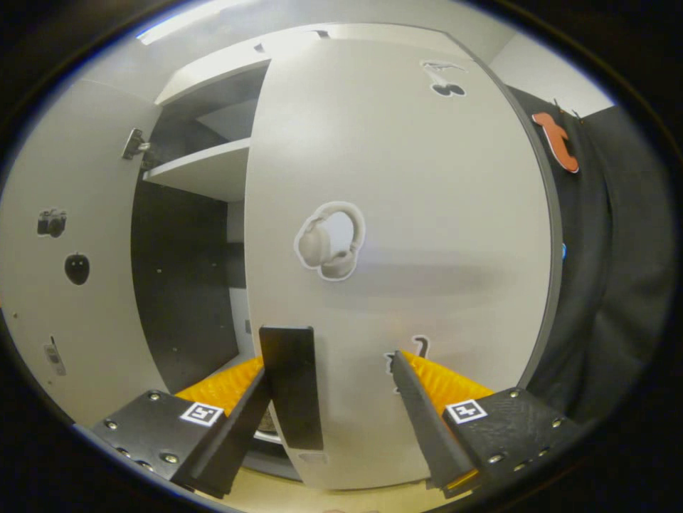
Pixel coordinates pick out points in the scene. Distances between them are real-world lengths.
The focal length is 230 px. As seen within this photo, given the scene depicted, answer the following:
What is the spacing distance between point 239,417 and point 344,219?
14.0 cm

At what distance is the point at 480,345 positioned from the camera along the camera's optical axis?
145mm

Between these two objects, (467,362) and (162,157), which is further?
(162,157)

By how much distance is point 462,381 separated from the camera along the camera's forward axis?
0.092 meters

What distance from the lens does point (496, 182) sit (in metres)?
0.140

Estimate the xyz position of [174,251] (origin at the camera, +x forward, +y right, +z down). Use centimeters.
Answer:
(32.5, -29.3, -1.1)

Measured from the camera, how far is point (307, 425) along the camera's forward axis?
119 mm

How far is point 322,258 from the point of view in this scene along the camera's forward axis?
151 millimetres

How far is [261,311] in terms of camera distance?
0.157 meters

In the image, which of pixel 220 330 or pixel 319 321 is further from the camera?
pixel 220 330

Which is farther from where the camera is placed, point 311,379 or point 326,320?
point 326,320

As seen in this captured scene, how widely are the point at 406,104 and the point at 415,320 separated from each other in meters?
0.191

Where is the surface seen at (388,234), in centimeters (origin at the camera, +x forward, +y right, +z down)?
(14.8, 3.1, -1.7)

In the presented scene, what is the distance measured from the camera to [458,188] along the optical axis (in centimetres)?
14.3

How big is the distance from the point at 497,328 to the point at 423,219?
117 millimetres

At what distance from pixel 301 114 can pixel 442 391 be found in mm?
232

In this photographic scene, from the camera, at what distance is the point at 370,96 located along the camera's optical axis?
0.145 meters

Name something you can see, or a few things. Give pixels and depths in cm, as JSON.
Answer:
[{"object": "shelf", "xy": [205, 167], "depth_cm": 25.4}]
